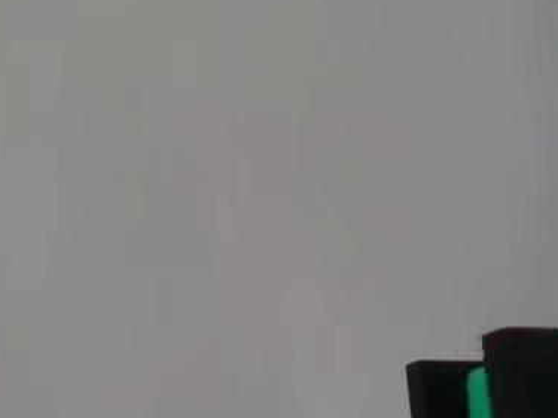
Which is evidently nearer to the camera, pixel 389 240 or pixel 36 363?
pixel 36 363

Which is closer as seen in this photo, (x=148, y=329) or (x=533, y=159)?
(x=148, y=329)

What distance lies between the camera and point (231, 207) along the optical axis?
1.868ft

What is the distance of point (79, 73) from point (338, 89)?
0.20 meters

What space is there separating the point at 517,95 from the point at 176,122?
34.9cm

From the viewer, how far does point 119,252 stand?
0.52 meters

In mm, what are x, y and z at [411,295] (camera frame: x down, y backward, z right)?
(64, -664, 97)

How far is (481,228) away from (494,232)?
0.02 meters

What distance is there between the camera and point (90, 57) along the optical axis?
51.5cm

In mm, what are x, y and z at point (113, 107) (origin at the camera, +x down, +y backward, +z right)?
(-58, -522, -94)

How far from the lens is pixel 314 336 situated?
60.3cm

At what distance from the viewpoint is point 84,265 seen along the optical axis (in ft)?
1.64

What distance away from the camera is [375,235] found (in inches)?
25.54

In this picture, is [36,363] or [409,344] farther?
[409,344]

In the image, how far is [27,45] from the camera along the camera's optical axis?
492 mm

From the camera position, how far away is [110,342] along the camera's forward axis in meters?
0.51

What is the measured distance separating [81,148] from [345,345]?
0.756ft

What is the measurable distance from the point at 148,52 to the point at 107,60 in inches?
1.11

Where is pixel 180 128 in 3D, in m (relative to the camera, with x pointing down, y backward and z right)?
(-0.049, -0.551, -0.059)

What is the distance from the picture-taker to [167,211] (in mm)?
539

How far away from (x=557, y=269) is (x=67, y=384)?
1.524 ft
